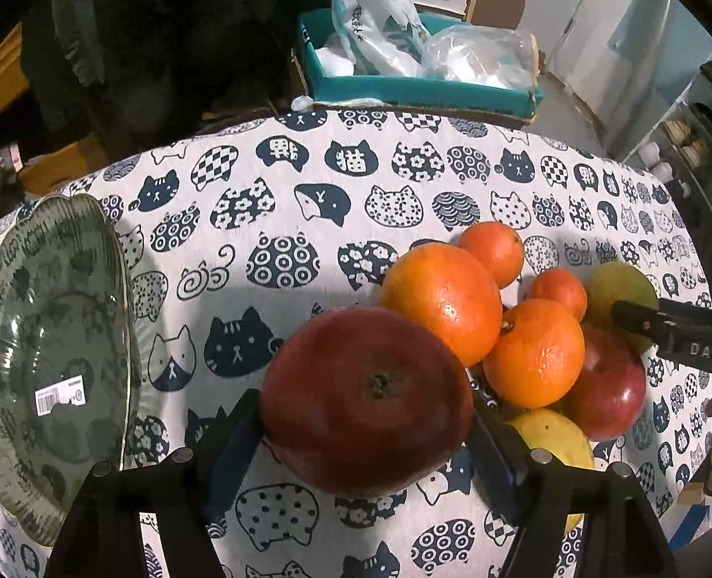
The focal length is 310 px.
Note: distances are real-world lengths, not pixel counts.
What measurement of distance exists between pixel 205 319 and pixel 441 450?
13.6 centimetres

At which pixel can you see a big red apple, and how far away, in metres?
[367,399], 0.078 metres

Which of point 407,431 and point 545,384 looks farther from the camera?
point 545,384

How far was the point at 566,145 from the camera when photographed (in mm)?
255

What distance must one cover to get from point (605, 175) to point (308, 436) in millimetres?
397

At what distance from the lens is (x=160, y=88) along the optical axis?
1.085ft

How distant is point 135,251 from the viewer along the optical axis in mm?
176

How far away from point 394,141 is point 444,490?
0.805 ft

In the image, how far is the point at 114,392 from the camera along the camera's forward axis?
149 mm

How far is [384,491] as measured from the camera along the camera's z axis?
0.080 m

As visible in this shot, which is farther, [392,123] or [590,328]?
[392,123]

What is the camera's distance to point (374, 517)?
12.7 centimetres

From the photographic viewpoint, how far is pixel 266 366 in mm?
143

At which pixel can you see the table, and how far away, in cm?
[282,213], 17.6 cm

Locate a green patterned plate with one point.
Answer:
(46,359)

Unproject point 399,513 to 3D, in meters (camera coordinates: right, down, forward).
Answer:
(0.023, 0.120, 0.133)

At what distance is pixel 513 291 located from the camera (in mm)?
205

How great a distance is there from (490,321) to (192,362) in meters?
0.156

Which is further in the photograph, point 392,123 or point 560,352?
point 392,123

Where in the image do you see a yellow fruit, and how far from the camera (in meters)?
[558, 437], 0.116 meters

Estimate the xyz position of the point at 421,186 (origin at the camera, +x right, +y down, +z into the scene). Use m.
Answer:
(0.049, -0.077, 0.219)
